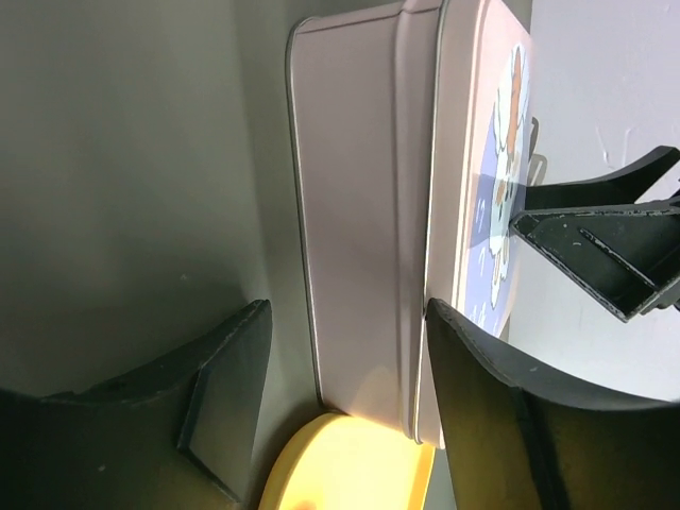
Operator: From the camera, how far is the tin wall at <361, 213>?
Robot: It's about 15 centimetres away.
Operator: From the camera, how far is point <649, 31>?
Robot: It's about 54 centimetres away.
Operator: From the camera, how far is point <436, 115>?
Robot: It's about 12 centimetres away.
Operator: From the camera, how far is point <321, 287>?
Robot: It's about 17 centimetres away.
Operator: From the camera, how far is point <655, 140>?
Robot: It's about 57 centimetres away.
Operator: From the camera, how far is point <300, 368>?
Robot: It's about 18 centimetres away.
